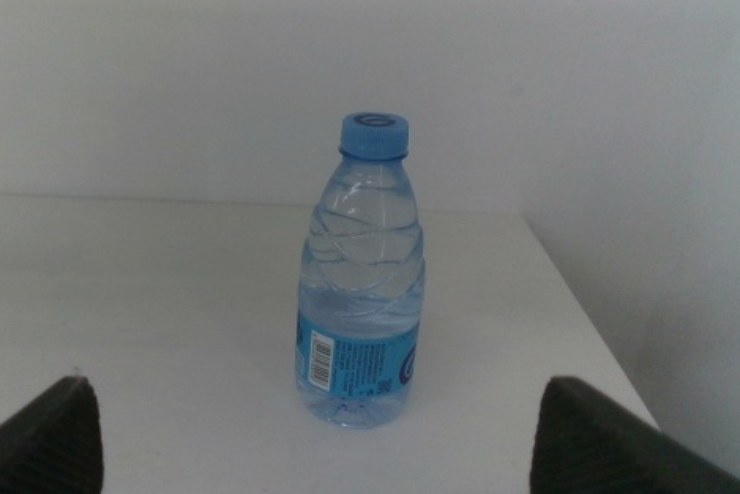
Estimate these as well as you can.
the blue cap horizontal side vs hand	right
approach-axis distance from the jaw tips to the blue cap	224mm
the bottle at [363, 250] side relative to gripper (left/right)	right
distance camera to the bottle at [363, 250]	345mm
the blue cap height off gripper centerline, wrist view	up 8mm
